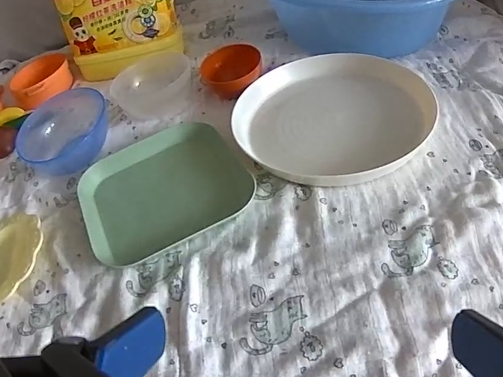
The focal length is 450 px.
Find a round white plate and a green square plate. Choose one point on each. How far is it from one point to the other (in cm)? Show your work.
Round white plate: at (335, 119), depth ≈ 41.8 cm
Green square plate: at (178, 181), depth ≈ 38.3 cm
Gap across the image ≈ 15.3 cm
Depth gap = 41.8 − 38.3 = 3.5 cm
Distance = √(gap across the image² + depth gap²) = √(15.3² + 3.5²) = 15.7 cm
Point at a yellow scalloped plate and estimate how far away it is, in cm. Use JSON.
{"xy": [6, 259], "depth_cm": 33.2}
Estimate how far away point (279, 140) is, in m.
0.406
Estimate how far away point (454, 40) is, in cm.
50.2
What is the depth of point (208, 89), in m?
0.473
